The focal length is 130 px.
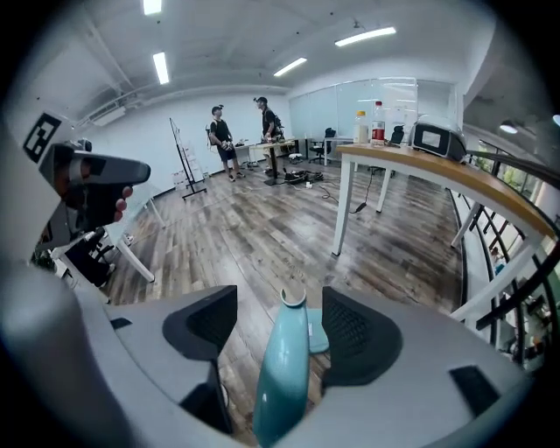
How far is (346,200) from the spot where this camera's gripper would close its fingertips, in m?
0.730

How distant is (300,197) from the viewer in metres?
1.906

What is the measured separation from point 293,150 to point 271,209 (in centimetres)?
431.8

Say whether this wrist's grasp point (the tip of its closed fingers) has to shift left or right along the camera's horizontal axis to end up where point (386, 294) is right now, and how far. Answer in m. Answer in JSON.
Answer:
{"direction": "right", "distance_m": 0.684}

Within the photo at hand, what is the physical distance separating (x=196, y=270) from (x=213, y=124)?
3045mm

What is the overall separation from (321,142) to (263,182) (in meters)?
2.471

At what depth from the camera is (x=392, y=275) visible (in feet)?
2.437

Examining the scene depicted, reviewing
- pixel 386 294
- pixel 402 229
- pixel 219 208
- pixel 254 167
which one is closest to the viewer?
pixel 386 294

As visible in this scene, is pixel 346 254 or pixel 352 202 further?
pixel 352 202

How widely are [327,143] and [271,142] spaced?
2141mm

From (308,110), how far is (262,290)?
17.932 feet

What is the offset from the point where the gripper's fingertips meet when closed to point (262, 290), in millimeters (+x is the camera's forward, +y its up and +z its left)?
(715, -395, 104)

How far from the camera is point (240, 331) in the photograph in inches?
24.29

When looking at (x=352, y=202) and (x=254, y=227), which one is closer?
(x=254, y=227)

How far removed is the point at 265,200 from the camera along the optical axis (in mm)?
1947

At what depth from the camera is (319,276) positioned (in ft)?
2.820

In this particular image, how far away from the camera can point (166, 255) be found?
1.205 meters

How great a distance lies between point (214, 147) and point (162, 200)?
2409 mm

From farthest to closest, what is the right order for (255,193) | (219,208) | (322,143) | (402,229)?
(322,143)
(255,193)
(219,208)
(402,229)

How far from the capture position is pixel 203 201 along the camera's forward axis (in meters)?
2.342

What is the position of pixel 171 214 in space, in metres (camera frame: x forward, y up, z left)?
(2.096, 0.162, 2.027)

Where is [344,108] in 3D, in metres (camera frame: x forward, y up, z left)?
(2.883, 3.287, -1.851)

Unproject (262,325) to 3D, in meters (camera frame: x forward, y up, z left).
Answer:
(0.637, -0.579, 0.100)

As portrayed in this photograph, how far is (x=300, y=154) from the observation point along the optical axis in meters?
4.053

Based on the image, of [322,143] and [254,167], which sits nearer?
[322,143]

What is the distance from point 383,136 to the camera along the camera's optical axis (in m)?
0.474

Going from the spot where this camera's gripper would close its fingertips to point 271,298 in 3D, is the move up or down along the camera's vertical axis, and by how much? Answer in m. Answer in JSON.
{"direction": "down", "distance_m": 0.422}
